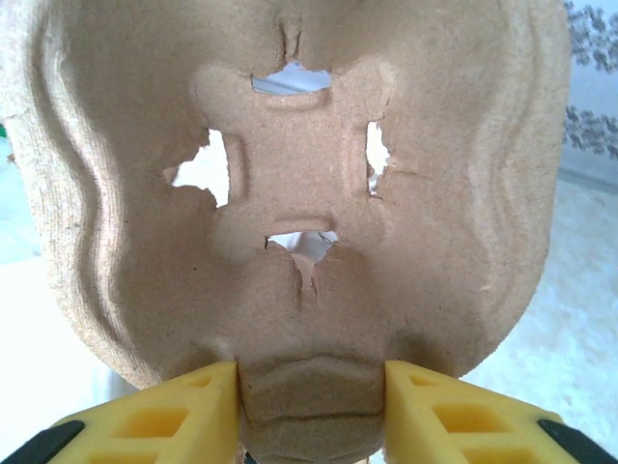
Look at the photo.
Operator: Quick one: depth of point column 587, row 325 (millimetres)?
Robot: It's 525 millimetres away.
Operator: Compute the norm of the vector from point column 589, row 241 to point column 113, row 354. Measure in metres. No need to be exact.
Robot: That's roughly 0.69 metres.
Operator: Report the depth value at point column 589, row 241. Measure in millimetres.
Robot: About 582 millimetres.
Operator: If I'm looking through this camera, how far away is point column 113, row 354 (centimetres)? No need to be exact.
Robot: Estimated at 8 centimetres.
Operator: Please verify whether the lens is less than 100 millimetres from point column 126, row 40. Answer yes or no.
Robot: yes
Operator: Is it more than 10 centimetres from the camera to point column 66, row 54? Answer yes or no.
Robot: no
